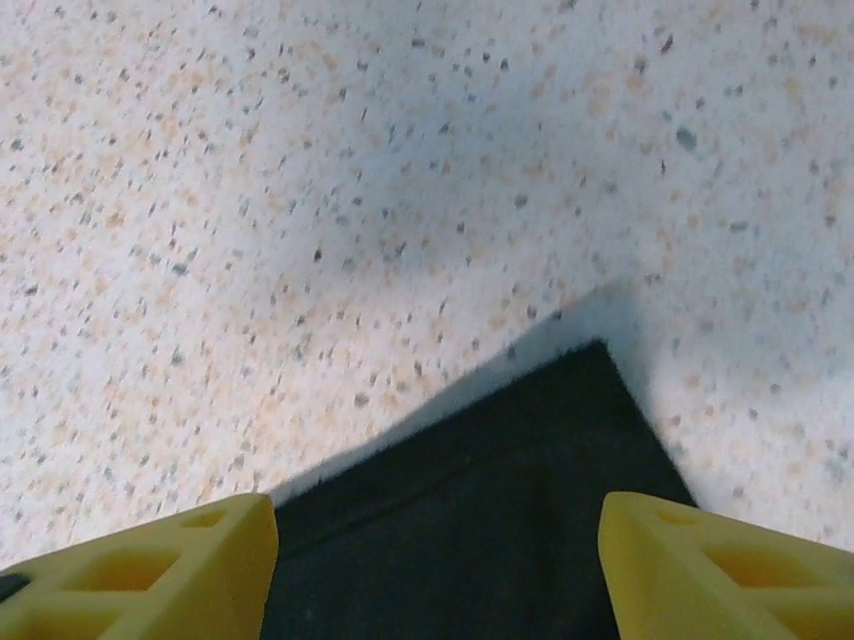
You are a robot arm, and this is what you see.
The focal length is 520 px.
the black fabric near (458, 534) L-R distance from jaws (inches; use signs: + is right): 0.2
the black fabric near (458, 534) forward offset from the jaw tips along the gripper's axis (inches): 1.0
